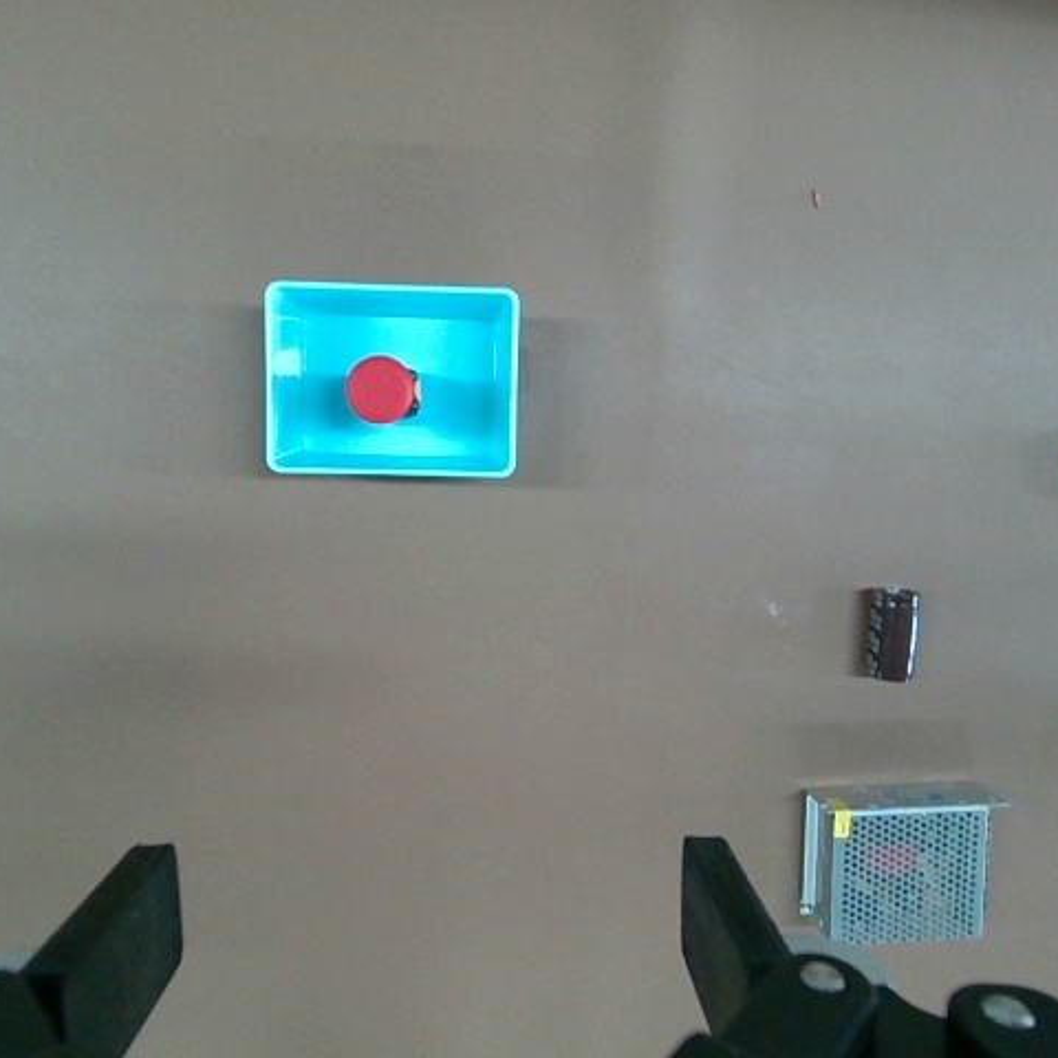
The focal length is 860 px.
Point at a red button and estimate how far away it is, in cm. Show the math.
Location: (382, 395)
Edge pixels: (381, 355), (381, 424)
Size in pixels = 424 − 355 = 69 px
Physical size ≈ 3.8 cm
Distance from the camera = focal length × physical size / size in pixels = 860 × 3.8 / 69 = 47.4 cm
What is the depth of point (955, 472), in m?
0.586
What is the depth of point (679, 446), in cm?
57.5
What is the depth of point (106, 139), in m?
0.534
